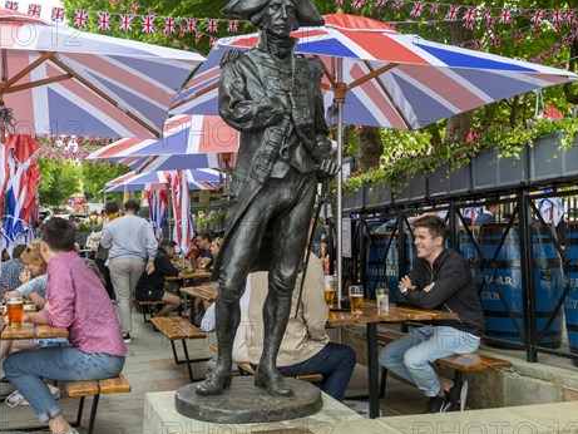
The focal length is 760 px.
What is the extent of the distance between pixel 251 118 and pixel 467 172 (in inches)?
135

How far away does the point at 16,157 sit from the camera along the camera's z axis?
9713 millimetres

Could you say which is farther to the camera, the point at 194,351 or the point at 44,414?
the point at 194,351

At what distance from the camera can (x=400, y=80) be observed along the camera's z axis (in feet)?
25.3

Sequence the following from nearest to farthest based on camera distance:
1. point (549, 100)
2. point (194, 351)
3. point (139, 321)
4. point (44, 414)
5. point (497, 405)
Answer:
point (44, 414)
point (497, 405)
point (194, 351)
point (139, 321)
point (549, 100)

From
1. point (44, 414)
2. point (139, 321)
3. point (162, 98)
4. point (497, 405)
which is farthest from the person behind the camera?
point (139, 321)

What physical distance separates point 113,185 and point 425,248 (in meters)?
13.1

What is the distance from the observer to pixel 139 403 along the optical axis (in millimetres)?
6698

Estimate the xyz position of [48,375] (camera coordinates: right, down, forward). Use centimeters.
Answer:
(-155, 102, 491)

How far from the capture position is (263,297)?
16.9 feet

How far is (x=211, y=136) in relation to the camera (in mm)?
10865

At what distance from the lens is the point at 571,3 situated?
1488cm

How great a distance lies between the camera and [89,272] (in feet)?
16.6

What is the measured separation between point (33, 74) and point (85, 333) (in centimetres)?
307

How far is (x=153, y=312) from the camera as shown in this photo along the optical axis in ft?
41.6

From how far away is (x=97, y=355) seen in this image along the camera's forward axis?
4976 millimetres

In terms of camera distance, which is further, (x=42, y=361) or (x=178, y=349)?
(x=178, y=349)

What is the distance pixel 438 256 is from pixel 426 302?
1.46 feet

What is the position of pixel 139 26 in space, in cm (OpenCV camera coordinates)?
(-360, -458, 1816)

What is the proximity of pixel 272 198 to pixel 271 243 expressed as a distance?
1.17 ft

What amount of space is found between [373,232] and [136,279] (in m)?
3.51

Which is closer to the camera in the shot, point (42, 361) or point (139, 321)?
point (42, 361)

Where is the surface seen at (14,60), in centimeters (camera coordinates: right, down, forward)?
(-246, -140, 673)
